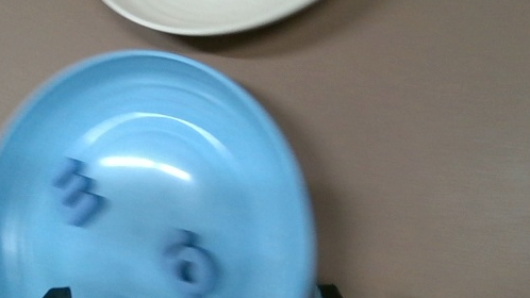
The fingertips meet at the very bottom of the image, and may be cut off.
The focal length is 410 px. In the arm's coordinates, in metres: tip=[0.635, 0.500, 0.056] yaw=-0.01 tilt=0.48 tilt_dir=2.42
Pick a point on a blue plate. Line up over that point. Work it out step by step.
Blue plate: pixel (142, 187)
Spot straight below the gripper: (235, 276)
Gap right in the image ≈ -0.054 m
Gap up in the image ≈ 0.046 m
Image right, in the arm's axes = (cos(yaw), sin(yaw)) = (cos(-0.01), sin(-0.01)) = (1.000, -0.010)
Image up, in the arm's axes = (-sin(yaw), cos(yaw)) = (0.010, 1.000)
Move = gap right · image right + gap up · image up = -0.054 · (1.000, -0.010) + 0.046 · (0.010, 1.000) = (-0.054, 0.047) m
Target = tip + move = (0.635, 0.500) + (-0.054, 0.047) = (0.581, 0.547) m
Distance to move = √((-0.054)² + 0.047²) = 0.072 m
Lined up before moving (within 0.02 m)? 0.072 ≥ 0.02, so no
